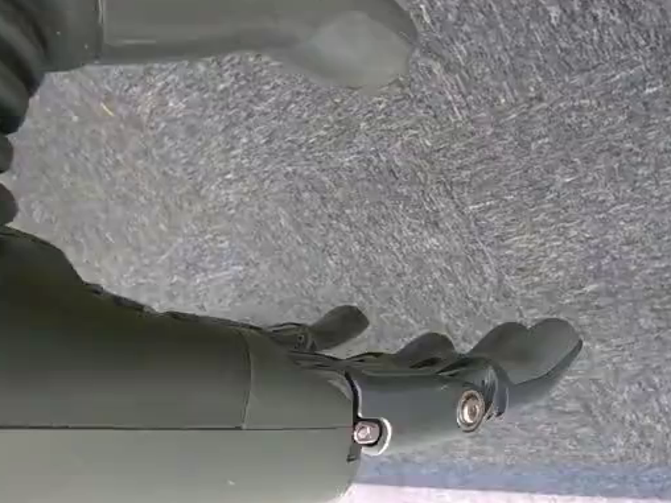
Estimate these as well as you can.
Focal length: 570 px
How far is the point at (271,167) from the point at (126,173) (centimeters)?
About 37 cm, straight-line.

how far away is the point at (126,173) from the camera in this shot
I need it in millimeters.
Roughly 1180 mm.

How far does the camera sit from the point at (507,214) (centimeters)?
The depth is 78 cm.

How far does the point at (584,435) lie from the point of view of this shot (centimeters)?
Roughly 98 cm.

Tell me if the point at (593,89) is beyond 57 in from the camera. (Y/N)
N

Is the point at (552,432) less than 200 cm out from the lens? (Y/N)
Y

